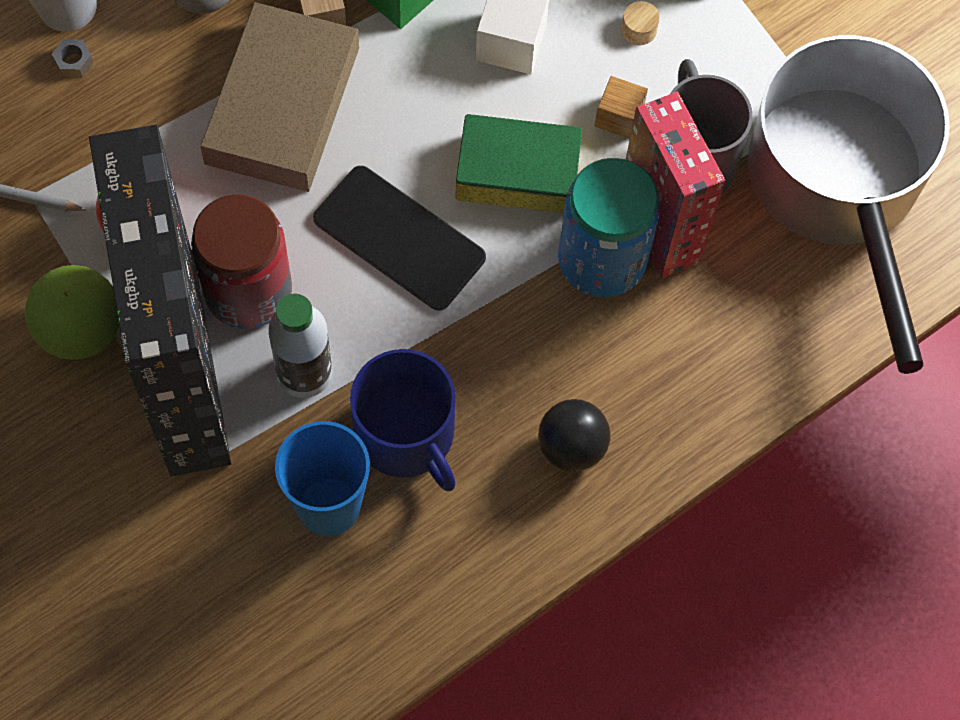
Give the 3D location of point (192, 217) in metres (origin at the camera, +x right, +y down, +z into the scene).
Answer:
(-0.267, -0.132, 1.820)

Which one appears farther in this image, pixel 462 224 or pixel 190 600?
pixel 462 224

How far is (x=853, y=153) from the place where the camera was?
1857 mm

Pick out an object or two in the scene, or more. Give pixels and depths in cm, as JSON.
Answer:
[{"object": "block", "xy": [619, 106], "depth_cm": 183.1}, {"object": "box", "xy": [676, 180], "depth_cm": 165.4}]

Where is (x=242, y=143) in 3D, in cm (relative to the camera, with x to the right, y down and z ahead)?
(-21.9, -19.9, 180.7)

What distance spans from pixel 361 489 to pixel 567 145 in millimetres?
406

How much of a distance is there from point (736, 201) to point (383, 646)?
0.54 metres

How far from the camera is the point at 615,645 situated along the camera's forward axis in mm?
2298

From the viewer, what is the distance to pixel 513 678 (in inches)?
89.78

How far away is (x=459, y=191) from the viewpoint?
5.946 feet

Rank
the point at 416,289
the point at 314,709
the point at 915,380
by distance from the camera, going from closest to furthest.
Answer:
the point at 314,709 < the point at 416,289 < the point at 915,380

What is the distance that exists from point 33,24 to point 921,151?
2.811 ft

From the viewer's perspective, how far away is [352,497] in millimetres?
1607

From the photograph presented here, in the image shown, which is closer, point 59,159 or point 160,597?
point 160,597

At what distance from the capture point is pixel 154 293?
4.881 ft

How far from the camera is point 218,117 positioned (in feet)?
5.96

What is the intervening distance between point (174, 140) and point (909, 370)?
0.71 meters

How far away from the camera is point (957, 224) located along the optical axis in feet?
6.03
